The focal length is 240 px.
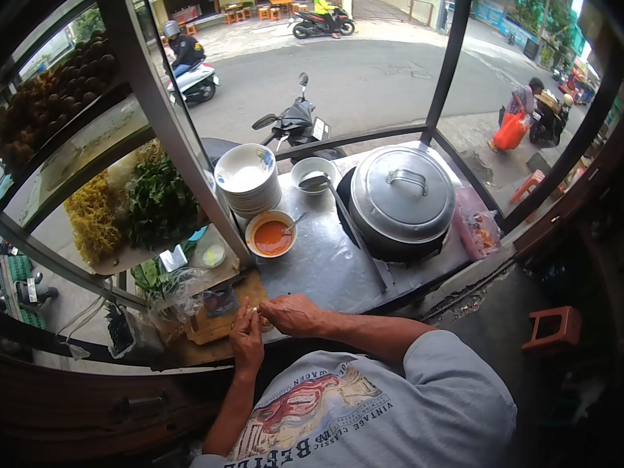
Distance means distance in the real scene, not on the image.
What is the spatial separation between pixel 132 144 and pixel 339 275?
1.971 feet

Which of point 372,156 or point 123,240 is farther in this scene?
point 372,156

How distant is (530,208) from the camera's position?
49.5 cm

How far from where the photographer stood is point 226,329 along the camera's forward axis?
0.599 meters

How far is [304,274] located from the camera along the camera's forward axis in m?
0.699

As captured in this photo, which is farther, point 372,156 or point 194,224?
point 372,156

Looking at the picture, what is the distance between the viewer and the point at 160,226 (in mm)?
402

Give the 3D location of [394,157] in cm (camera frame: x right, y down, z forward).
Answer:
(26.3, -24.1, 70.9)

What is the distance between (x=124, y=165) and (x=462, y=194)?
1012 mm

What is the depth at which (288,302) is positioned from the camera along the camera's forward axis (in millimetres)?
469

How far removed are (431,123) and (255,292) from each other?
89.2cm

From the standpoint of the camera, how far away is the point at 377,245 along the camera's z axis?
0.713m

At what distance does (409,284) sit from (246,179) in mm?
563

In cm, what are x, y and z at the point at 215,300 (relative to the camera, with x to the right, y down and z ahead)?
(-27.5, 19.1, 63.0)

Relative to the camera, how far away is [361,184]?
0.708 metres

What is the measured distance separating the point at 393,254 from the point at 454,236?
24.4 centimetres

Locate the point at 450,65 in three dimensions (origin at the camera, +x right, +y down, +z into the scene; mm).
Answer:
(493, -584, 581)

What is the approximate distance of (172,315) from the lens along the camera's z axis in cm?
59.9

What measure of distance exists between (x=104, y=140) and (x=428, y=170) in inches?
32.53

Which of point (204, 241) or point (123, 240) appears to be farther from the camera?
point (204, 241)

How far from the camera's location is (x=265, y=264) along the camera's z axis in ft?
2.402
